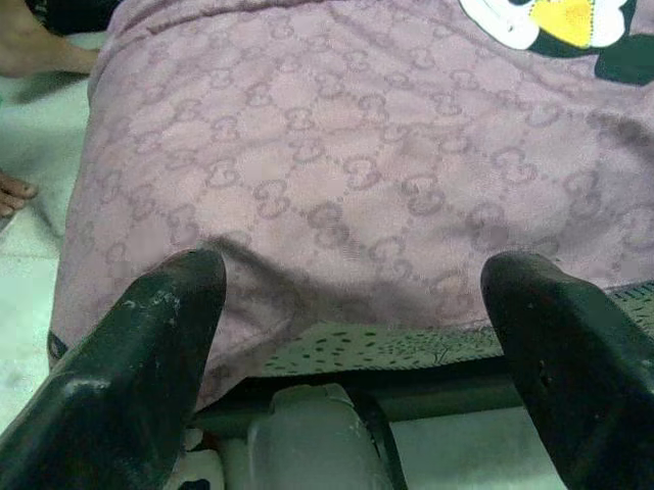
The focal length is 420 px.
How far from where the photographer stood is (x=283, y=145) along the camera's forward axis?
16.6cm

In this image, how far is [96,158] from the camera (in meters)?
0.192

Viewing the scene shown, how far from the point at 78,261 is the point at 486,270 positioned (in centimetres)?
15.2

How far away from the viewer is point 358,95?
0.194 metres

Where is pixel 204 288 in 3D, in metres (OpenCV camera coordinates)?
(-0.026, 0.009, 0.084)

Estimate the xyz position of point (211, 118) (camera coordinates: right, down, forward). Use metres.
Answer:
(-0.054, -0.057, 0.188)

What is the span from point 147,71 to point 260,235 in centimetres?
14.2

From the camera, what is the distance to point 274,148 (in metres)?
0.165

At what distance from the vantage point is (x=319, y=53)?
21.2 centimetres

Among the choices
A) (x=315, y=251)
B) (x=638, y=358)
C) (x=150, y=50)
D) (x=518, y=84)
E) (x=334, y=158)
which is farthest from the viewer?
(x=150, y=50)

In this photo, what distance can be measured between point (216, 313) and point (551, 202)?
115 millimetres

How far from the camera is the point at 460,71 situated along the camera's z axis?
0.206 metres

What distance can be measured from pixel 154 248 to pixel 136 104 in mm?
98

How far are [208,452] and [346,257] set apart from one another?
0.430 m

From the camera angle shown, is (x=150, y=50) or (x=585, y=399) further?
(x=150, y=50)

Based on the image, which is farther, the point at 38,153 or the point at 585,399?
the point at 38,153

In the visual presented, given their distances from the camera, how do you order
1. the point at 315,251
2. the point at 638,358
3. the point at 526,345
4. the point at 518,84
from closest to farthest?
the point at 638,358 → the point at 526,345 → the point at 315,251 → the point at 518,84

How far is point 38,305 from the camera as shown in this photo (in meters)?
0.639

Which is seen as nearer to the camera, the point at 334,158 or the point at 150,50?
the point at 334,158

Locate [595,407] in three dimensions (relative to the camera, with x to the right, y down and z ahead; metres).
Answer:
(0.039, 0.024, 0.061)

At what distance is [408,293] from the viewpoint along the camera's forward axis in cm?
13.7

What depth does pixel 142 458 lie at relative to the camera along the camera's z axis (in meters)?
0.063

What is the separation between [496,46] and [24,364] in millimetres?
697
